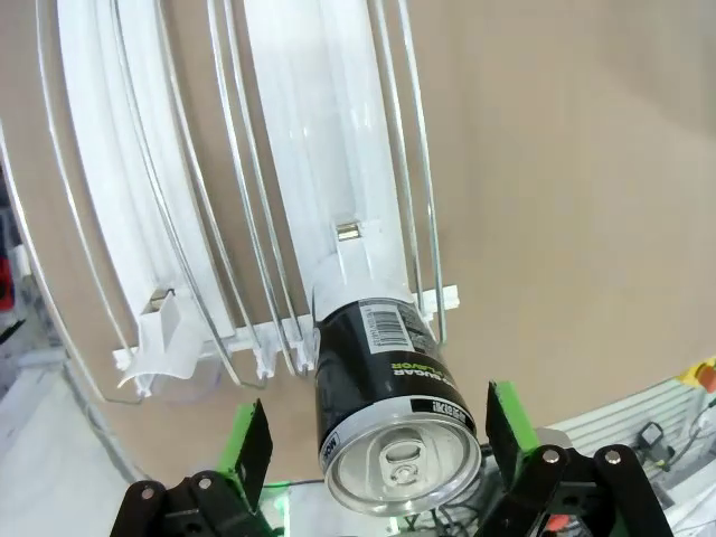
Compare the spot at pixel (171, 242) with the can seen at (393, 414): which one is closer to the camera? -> For the spot at pixel (171, 242) versus the can seen at (393, 414), closer to the camera is the can seen at (393, 414).
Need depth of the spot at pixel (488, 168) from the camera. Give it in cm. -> The spot at pixel (488, 168) has a depth from the camera of 24 cm.
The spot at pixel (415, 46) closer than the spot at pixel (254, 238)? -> Yes
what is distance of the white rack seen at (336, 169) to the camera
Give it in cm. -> The distance from the camera to the white rack seen at (336, 169) is 22 cm.
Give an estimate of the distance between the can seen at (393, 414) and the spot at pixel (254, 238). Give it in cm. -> As the crow flies, the can seen at (393, 414) to the spot at pixel (254, 238) is 16 cm.
